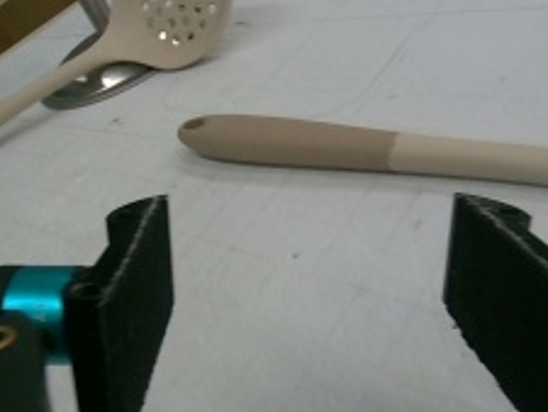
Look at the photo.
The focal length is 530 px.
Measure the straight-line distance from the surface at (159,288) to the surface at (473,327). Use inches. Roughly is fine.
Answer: 2 inches
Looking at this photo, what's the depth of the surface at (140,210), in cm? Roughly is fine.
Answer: 10 centimeters
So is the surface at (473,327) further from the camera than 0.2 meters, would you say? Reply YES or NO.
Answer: NO
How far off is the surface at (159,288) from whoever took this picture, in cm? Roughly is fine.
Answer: 10 centimeters
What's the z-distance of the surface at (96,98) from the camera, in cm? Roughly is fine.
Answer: 37 centimeters
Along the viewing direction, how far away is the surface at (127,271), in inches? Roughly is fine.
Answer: 3 inches
